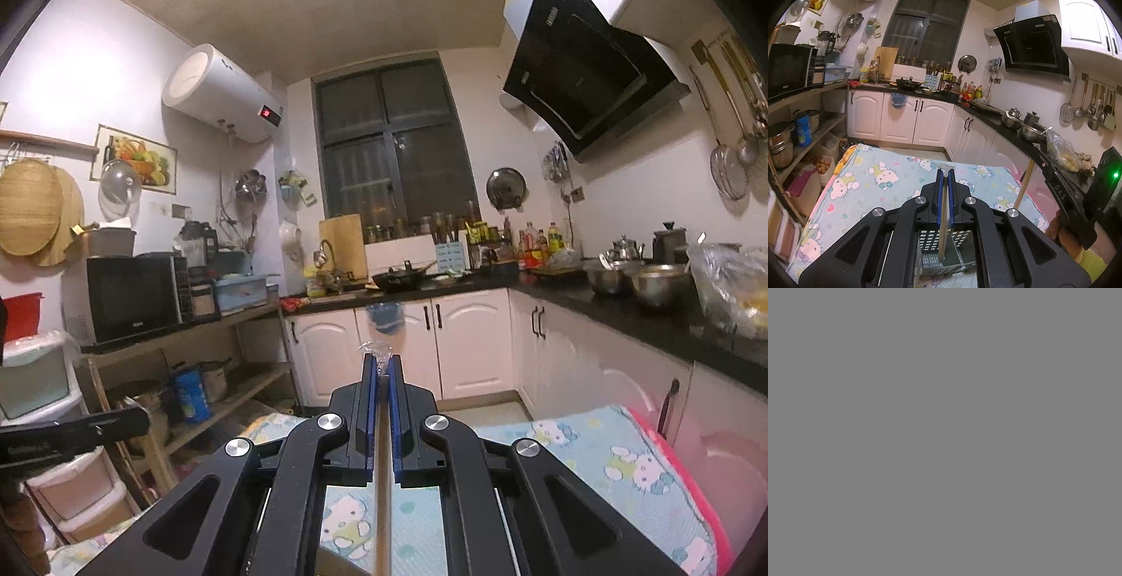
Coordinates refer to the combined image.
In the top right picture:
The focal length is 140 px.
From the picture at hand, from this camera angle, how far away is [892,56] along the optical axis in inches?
60.58

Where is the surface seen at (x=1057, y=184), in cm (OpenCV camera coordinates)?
(12.4, 4.7, 10.6)

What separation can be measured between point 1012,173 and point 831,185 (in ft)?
2.695

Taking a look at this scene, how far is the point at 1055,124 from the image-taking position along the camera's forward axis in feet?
2.893

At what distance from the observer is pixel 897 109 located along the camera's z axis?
1.407 metres

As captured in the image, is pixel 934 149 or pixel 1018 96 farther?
pixel 934 149

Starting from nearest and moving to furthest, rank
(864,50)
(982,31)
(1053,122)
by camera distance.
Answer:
(1053,122)
(864,50)
(982,31)

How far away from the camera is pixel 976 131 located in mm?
1111

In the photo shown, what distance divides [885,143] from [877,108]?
17.88 inches

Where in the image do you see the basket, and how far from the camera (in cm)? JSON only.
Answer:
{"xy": [933, 239], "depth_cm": 20.6}

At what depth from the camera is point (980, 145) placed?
41.01 inches

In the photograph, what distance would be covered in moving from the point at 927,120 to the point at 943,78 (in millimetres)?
751

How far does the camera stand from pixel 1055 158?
45.7cm

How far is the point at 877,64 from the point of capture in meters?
1.276

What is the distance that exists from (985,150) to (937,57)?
164.1cm

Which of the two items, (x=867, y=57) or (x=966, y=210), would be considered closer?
(x=966, y=210)

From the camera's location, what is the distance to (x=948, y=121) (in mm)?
1635

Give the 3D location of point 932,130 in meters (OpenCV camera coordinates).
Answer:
(-0.149, -0.137, 1.646)
